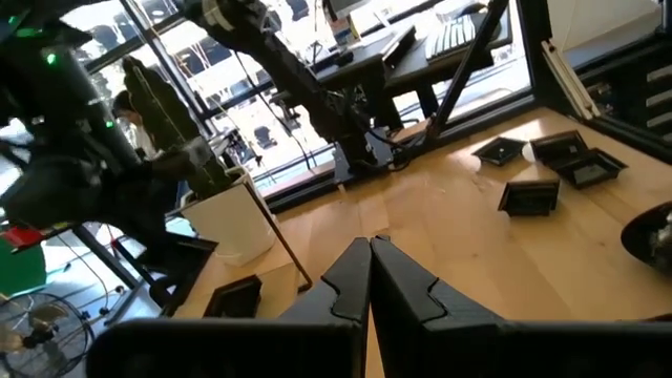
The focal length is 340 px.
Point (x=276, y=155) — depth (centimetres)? 327.5 cm
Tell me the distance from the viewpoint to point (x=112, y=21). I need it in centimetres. 287.9 cm
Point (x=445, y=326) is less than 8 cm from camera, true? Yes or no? yes
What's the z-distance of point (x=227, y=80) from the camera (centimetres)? 309.2 cm
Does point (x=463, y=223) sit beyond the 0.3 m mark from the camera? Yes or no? yes
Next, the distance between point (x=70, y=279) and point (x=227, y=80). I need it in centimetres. 237.1 cm
